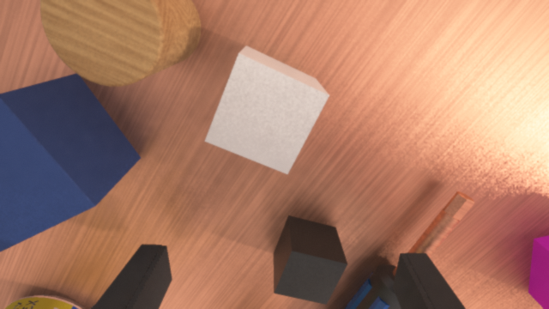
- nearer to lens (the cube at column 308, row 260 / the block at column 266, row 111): block
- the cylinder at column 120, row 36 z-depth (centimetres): 7.2
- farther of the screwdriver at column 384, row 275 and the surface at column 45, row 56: screwdriver at column 384, row 275
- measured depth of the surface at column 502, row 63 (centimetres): 11.9
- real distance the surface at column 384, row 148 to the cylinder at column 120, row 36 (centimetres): 10.8
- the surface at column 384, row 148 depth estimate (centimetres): 13.2
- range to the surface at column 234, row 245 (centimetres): 15.3
